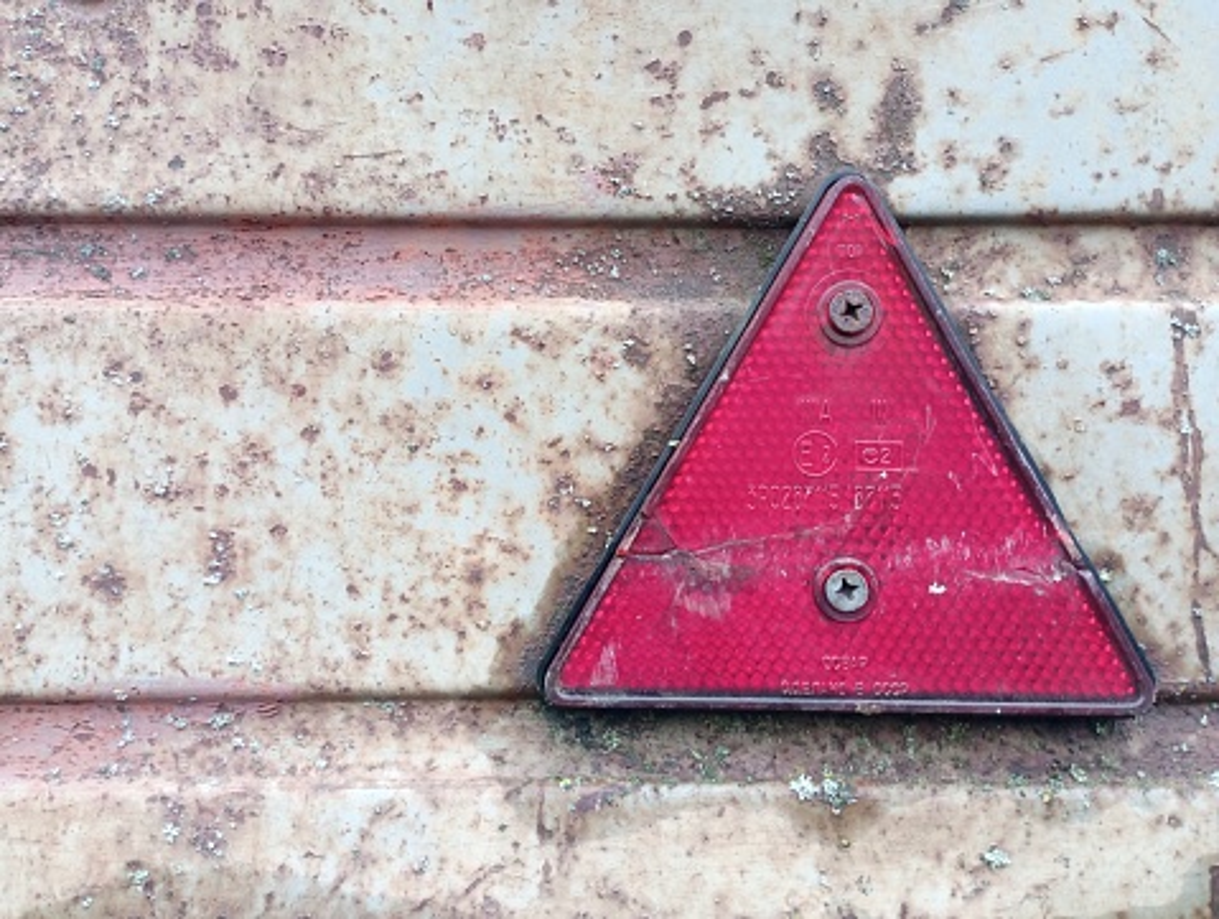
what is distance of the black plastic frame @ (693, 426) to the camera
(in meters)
Around 0.46 meters.
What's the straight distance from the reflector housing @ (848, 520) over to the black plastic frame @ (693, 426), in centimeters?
Around 5 centimeters.
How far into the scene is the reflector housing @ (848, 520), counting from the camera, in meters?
Around 0.46 meters.
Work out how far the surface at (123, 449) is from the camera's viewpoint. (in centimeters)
Around 48 centimeters.
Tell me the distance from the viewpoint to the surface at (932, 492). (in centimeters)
Around 46 centimeters.
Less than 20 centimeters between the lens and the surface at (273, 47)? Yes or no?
No.
